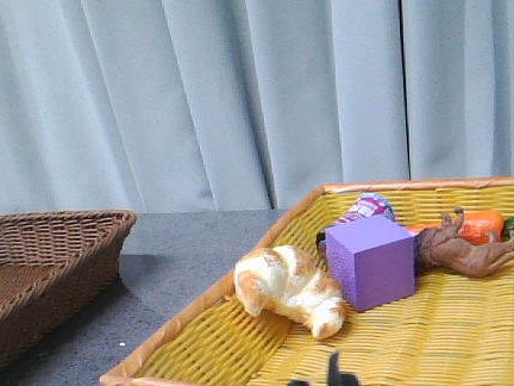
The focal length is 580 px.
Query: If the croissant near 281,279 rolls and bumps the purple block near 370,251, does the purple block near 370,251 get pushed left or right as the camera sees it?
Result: Right.
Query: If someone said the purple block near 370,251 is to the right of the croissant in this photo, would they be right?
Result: Yes.
